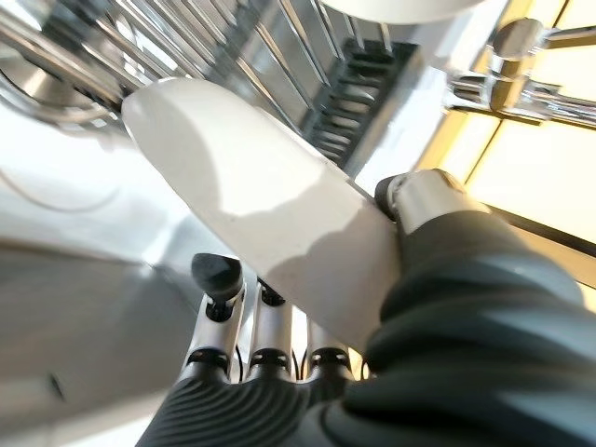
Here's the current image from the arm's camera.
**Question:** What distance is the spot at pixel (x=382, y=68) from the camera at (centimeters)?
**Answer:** 26.3 centimetres

